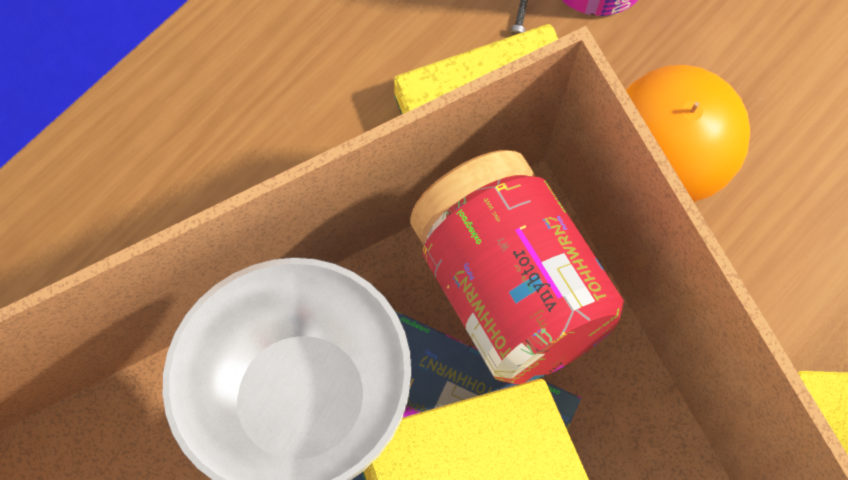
From the bolt located at (519, 19), how far is the bowl located at (287, 374)? Give it in centimeters. Number only.
28.8

Give the depth of the jar located at (514, 267) relative to the camera. Give it in centimeters. Number only.
53.5

Where along the depth axis is the bowl located at (287, 374), counting from the camera? Give it in centimeters. Number only.
56.7

Which object, the bolt located at (519, 19) or the spot at pixel (614, 114), has more distance to the camera?
bolt located at (519, 19)

Determine whether the spot at pixel (389, 53) or the spot at pixel (738, 386) is closer to the camera.
spot at pixel (738, 386)

